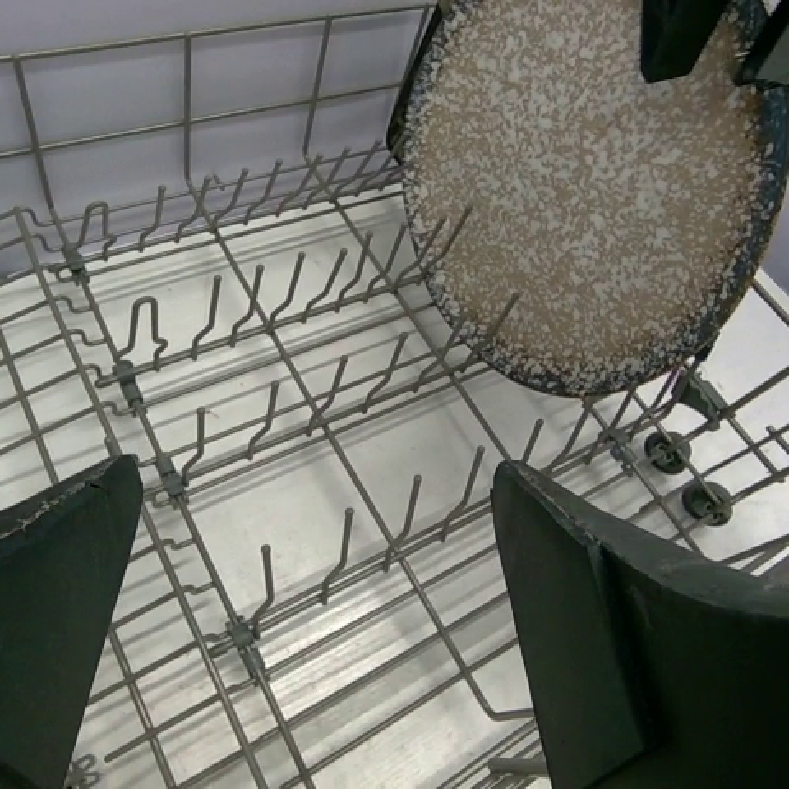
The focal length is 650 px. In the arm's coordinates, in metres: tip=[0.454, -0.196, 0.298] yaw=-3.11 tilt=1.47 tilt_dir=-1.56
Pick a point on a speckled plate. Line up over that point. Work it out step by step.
Speckled plate: pixel (587, 189)
Going straight down, the gripper lands at: (237, 679)
Offset right in the picture ≈ 0.174 m
Offset up in the picture ≈ 0.252 m
Picture right, in the arm's axes = (cos(yaw), sin(yaw)) = (cos(-3.11), sin(-3.11)) = (-1.000, -0.032)
Picture up, in the arm's axes = (-sin(yaw), cos(yaw)) = (0.032, -1.000)
Move = offset right * picture right + offset up * picture up = 0.174 * (-1.000, -0.032) + 0.252 * (0.032, -1.000) = (-0.166, -0.258) m
New position = tip + move = (0.454, -0.196) + (-0.166, -0.258) = (0.288, -0.454) m
Distance to move = sqrt((-0.166)^2 + (-0.258)^2) = 0.307 m
Lined up before moving (within 0.02 m)? 0.307 >= 0.02, so no
